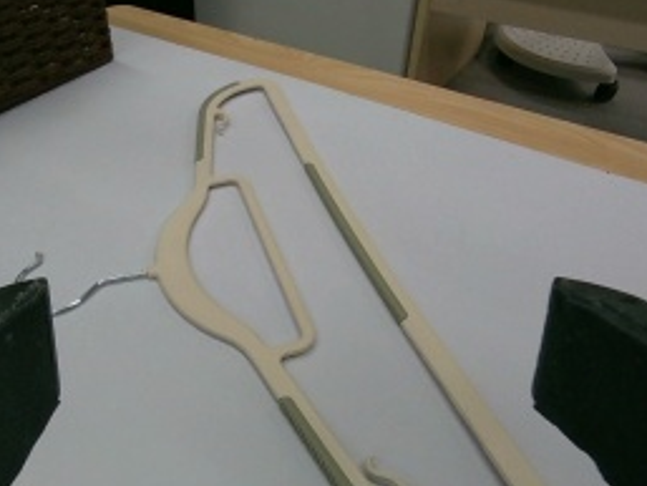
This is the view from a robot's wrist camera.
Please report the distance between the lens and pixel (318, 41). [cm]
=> 162.4 cm
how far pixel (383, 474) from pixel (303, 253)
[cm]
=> 13.7 cm
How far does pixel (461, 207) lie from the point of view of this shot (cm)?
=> 35.9 cm
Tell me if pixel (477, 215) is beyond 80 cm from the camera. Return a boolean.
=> false
